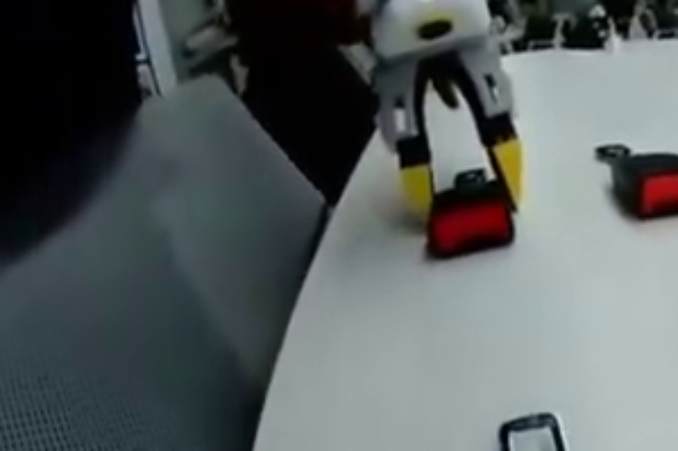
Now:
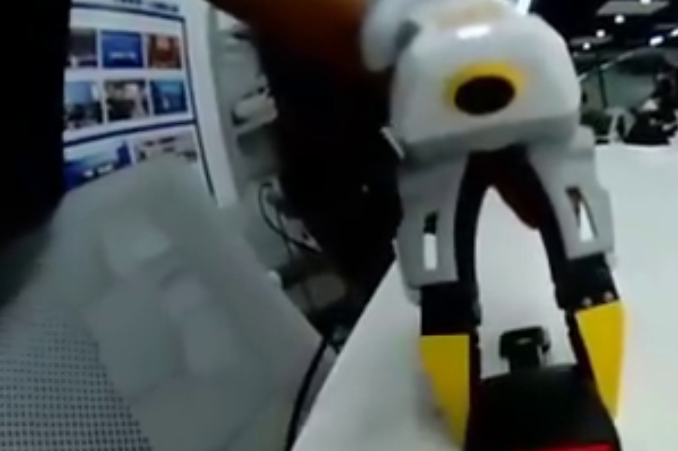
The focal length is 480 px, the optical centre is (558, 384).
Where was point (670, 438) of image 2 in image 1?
[552, 212]
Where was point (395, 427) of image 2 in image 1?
[387, 228]
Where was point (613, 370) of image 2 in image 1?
[518, 177]
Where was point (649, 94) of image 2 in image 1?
out of view
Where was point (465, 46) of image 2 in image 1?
[423, 4]
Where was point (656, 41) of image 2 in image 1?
out of view
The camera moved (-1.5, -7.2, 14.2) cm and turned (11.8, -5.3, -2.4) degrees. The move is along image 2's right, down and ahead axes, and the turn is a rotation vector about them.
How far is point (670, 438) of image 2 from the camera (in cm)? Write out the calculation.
Same point in image 1: (552, 212)
Lens distortion: too large to triangulate
Depth ≈ 18.8 cm
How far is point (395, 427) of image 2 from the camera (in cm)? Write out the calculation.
Same point in image 1: (387, 228)
Lens distortion: too large to triangulate
Depth ≈ 22.3 cm
